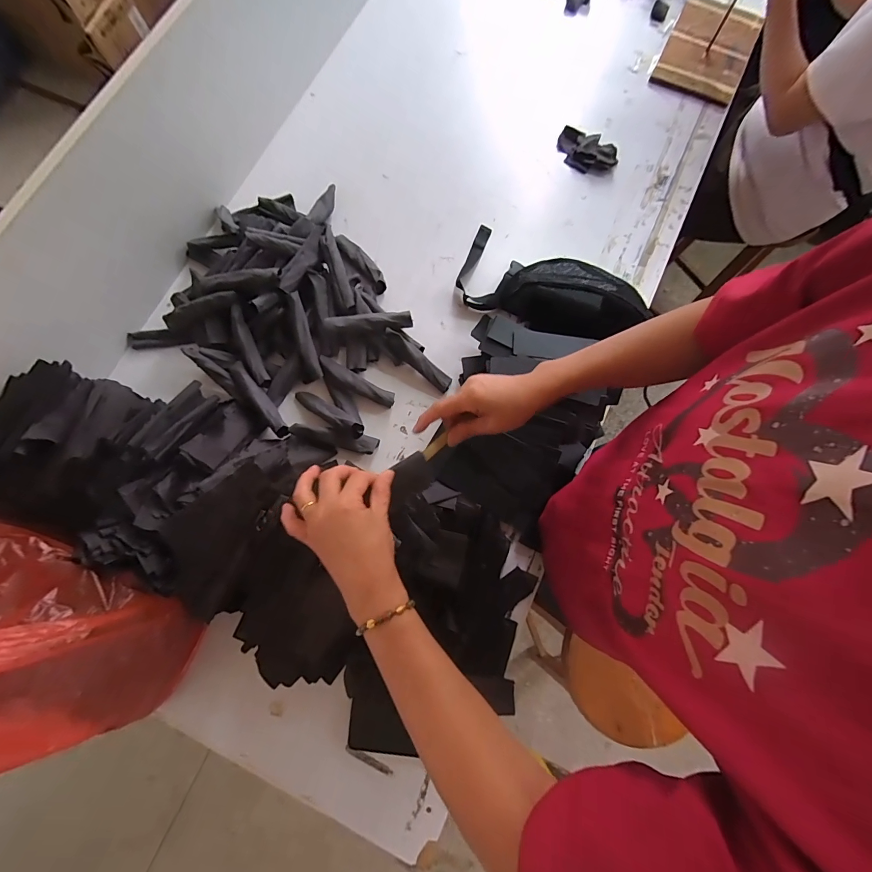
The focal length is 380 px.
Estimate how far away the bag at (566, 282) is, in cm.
71.6
